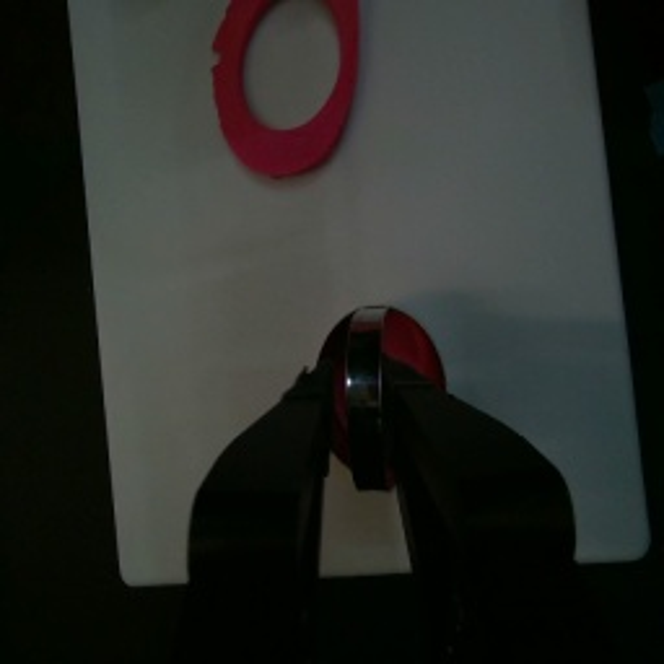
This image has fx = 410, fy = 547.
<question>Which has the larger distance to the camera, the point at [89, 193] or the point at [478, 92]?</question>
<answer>The point at [89, 193].</answer>
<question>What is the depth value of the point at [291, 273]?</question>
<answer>Its depth is about 8.4 inches.</answer>
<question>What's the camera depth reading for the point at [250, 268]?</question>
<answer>I'd say 8.6 inches.</answer>
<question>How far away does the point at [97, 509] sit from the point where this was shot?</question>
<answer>It's about 9.3 inches away.</answer>
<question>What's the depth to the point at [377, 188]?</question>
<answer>Roughly 8.1 inches from the viewpoint.</answer>
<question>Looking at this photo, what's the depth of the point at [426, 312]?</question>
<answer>It's roughly 7.9 inches from the lens.</answer>
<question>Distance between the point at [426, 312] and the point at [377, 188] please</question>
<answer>It's about 2.1 inches.</answer>
